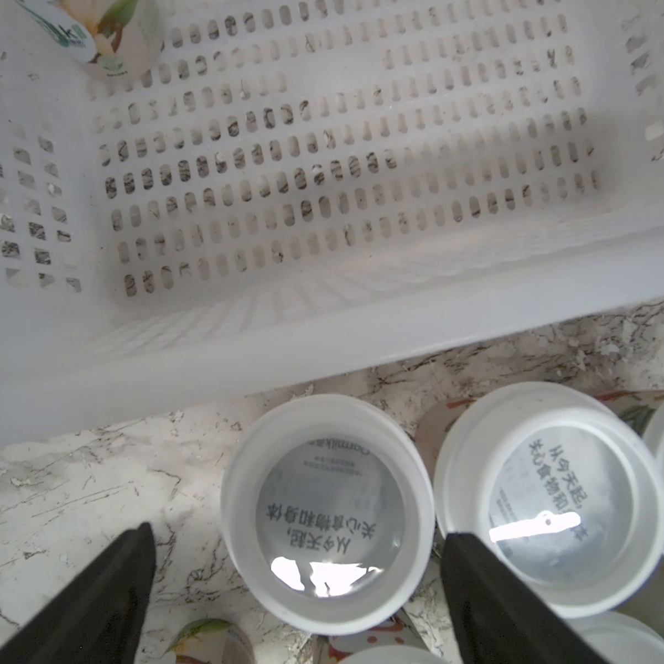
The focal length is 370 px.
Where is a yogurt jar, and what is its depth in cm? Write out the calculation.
Pixel: (326, 492)
Opposite edges: (231, 557), (426, 473)
Size in the image = √((426 - 231)² + (557 - 473)²) = 212 px
Real size ≈ 6.6 cm
Distance from the camera = focal length × real size / size in the image = 370 × 6.6 / 212 = 11.5 cm
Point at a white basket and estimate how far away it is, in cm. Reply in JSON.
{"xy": [367, 183], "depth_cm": 19.3}
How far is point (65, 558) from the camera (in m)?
0.190
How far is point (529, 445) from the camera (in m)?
0.124
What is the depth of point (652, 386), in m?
0.200
